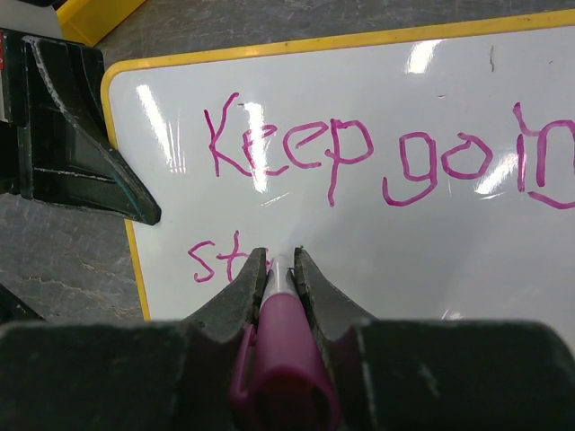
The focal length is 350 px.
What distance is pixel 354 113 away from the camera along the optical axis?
173 millimetres

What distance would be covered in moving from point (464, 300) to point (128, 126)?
22.0 cm

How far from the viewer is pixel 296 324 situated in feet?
0.26

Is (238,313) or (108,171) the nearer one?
(238,313)

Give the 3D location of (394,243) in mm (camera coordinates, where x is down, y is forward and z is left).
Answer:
(15, 185, -57)

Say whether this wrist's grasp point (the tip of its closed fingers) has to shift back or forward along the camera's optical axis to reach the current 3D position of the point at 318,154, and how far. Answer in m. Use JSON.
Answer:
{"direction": "forward", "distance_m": 0.036}

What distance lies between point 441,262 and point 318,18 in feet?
1.06

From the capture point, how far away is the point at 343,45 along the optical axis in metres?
0.17

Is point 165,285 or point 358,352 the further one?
point 165,285

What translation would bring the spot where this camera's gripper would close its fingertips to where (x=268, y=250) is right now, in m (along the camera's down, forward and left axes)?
(0.002, 0.064, 0.009)

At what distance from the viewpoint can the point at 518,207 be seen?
16.0cm

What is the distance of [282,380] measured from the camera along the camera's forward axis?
0.210 ft

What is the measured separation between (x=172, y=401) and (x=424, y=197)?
16.3 cm

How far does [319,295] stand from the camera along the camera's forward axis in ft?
0.31

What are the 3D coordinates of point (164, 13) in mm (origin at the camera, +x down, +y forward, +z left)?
(-278, 476, 166)

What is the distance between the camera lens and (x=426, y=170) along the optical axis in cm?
16.9

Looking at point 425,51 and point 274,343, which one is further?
point 425,51

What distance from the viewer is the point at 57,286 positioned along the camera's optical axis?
14.04 inches

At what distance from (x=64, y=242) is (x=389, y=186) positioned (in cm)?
35.6

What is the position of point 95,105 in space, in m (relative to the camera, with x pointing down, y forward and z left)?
(-0.072, 0.228, 0.125)

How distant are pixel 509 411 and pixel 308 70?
17.1cm

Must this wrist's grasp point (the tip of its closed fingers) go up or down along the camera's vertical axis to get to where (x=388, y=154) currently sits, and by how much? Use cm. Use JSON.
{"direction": "up", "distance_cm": 4.8}

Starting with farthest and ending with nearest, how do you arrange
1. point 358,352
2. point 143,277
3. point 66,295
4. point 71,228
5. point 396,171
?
point 71,228 > point 66,295 > point 143,277 > point 396,171 > point 358,352

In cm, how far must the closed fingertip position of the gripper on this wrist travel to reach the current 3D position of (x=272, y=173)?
6.4

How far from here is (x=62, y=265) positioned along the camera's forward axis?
36.6cm

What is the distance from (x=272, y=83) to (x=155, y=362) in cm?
17.2

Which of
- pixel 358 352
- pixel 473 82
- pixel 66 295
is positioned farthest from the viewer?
pixel 66 295
